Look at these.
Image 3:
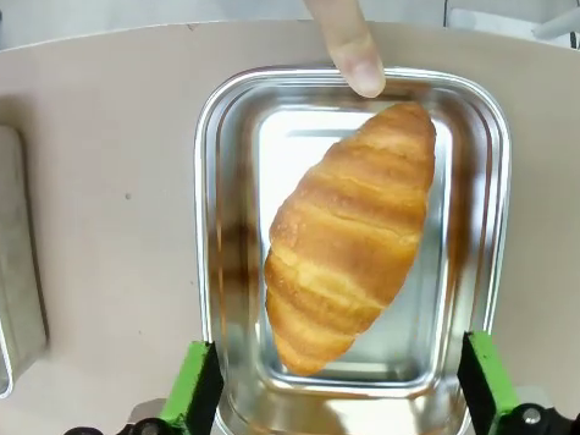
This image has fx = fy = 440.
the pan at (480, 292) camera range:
179 mm.
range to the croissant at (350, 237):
183 mm.
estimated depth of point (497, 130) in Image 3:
158 mm.
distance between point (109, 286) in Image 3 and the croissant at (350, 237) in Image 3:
163 mm.
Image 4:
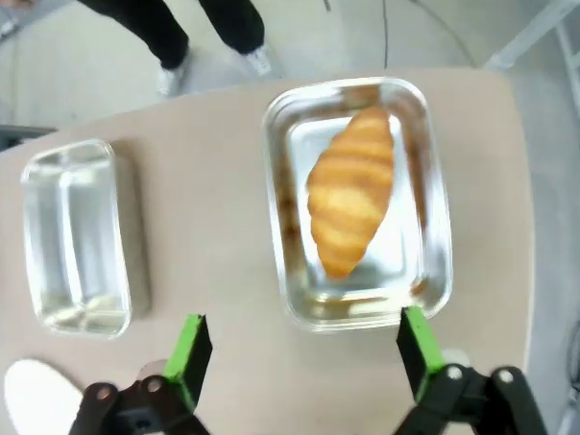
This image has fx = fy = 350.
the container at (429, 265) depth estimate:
275 mm.
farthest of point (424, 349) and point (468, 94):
Point (468, 94).
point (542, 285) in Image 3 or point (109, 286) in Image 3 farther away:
Point (109, 286) in Image 3.
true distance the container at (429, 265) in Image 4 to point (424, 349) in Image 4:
184 mm.
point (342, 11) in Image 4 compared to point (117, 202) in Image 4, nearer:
Point (117, 202) in Image 4.
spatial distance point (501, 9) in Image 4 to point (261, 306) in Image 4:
1498 mm.
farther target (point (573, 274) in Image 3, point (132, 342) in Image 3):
Point (132, 342) in Image 3.
